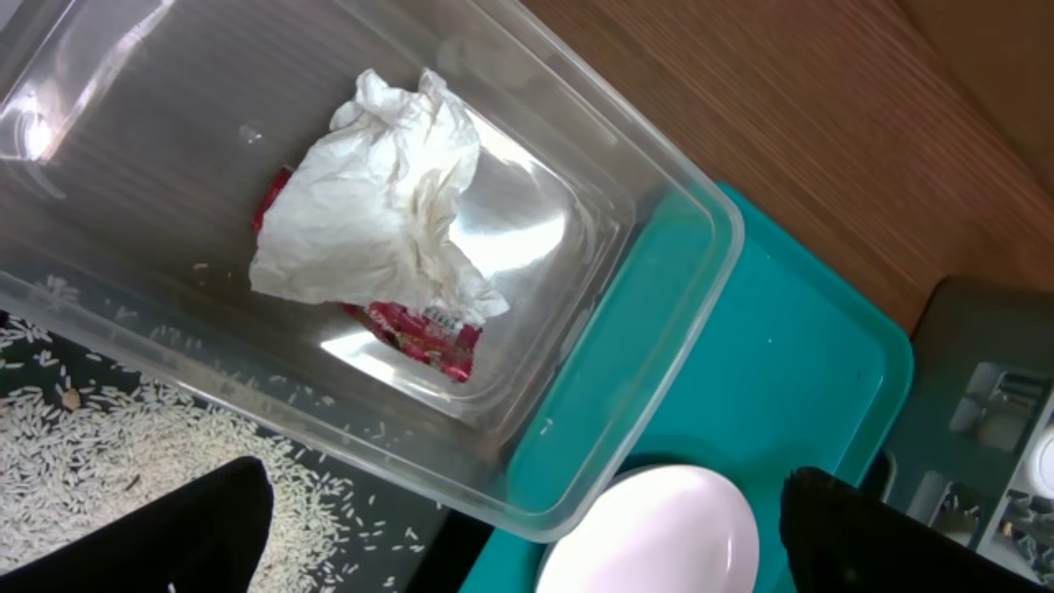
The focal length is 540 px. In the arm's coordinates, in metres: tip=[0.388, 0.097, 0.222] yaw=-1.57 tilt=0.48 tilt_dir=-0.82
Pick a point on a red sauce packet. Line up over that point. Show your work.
Red sauce packet: at (430, 336)
Where the gripper would land: (397, 317)
Error right in the image ≈ 0.017 m
Error up in the image ≈ -0.012 m
Image right, in the arm's axes = (cos(yaw), sin(yaw)) = (cos(-1.57), sin(-1.57)) = (0.001, -1.000)
Image up, in the arm's axes = (-sin(yaw), cos(yaw)) = (1.000, 0.001)
Move = error right · image right + error up · image up = 0.017 · (0.001, -1.000) + (-0.012) · (1.000, 0.001) = (-0.012, -0.017) m
Target = tip + move = (0.388, 0.097) + (-0.012, -0.017) = (0.376, 0.080) m
Length of the move = √((-0.012)² + (-0.017)²) = 0.021 m
Lined up before the move (within 0.02 m)? 0.021 ≥ 0.02, so no
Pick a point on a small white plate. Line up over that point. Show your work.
Small white plate: at (664, 537)
Where the gripper would land: (397, 317)
Error right in the image ≈ 0.197 m
Error up in the image ≈ -0.186 m
Image right, in the arm's axes = (cos(yaw), sin(yaw)) = (cos(-1.57), sin(-1.57)) = (0.001, -1.000)
Image up, in the arm's axes = (-sin(yaw), cos(yaw)) = (1.000, 0.001)
Move = error right · image right + error up · image up = 0.197 · (0.001, -1.000) + (-0.186) · (1.000, 0.001) = (-0.186, -0.197) m
Target = tip + move = (0.388, 0.097) + (-0.186, -0.197) = (0.202, -0.100) m
Length of the move = √((-0.186)² + (-0.197)²) = 0.271 m
Lined up before the move (within 0.02 m)? 0.271 ≥ 0.02, so no
